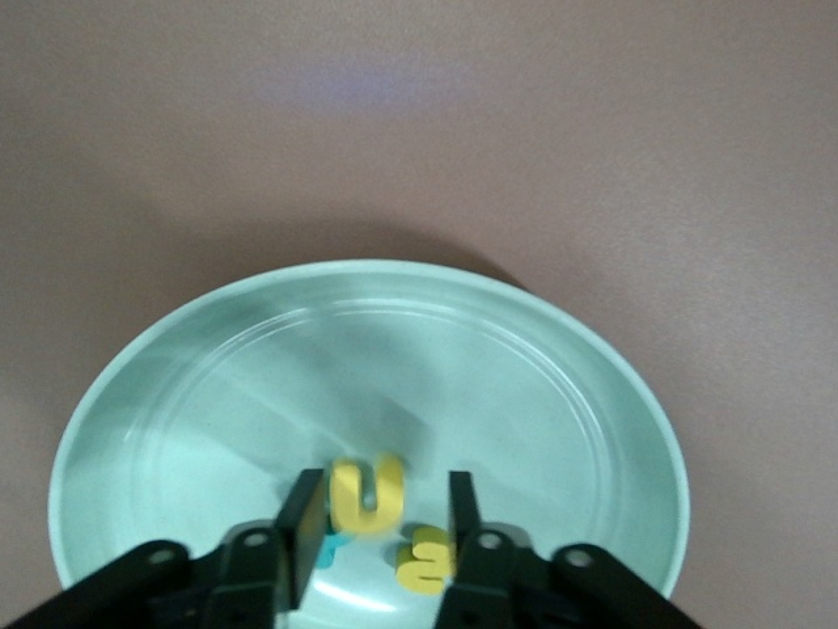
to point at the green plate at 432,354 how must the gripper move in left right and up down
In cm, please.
Shift it 1.4 cm right and 4.9 cm up.
